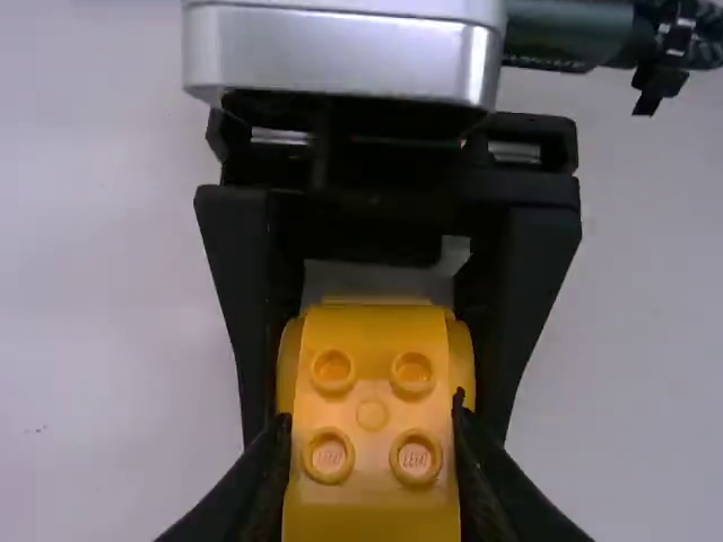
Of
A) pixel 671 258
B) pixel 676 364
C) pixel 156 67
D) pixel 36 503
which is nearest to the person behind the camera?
pixel 36 503

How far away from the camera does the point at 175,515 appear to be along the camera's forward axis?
128 millimetres

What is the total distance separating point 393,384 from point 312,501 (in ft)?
0.09

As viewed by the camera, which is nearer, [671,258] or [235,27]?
[235,27]

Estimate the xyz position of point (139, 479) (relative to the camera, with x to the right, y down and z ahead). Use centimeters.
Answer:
(-7.1, 6.2, 13.4)

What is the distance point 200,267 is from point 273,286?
0.08 metres

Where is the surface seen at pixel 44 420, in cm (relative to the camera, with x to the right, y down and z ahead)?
(-10.7, 4.8, 14.4)

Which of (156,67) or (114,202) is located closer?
(114,202)

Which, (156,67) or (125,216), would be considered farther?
(156,67)

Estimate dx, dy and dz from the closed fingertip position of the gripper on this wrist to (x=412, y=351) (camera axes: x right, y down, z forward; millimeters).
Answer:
(8, -18, 0)

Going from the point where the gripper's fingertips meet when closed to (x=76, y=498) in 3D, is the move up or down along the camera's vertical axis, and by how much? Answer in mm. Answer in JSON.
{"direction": "down", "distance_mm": 33}

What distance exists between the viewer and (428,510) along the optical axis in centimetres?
8.3

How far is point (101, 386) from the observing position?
150mm

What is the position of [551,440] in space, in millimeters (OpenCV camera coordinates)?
(58, 53, 140)

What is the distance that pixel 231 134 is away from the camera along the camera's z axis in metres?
0.11

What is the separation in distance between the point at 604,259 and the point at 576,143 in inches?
3.20

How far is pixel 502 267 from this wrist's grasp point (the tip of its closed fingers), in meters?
0.05

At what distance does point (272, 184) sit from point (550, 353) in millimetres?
112

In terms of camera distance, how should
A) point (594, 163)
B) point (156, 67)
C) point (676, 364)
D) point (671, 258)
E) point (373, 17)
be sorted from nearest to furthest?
point (373, 17) < point (676, 364) < point (671, 258) < point (594, 163) < point (156, 67)

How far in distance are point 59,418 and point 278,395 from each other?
93mm

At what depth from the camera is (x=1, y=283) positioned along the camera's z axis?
173 millimetres

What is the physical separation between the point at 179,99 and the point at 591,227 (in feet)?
0.72

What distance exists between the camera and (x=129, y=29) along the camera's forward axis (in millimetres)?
278

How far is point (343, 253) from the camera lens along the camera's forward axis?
15.7cm

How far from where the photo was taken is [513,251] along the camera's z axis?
4.14 inches

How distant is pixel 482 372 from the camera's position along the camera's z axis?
111mm

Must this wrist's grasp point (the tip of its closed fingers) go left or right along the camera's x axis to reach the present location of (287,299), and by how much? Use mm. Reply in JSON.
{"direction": "left", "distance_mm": 25}
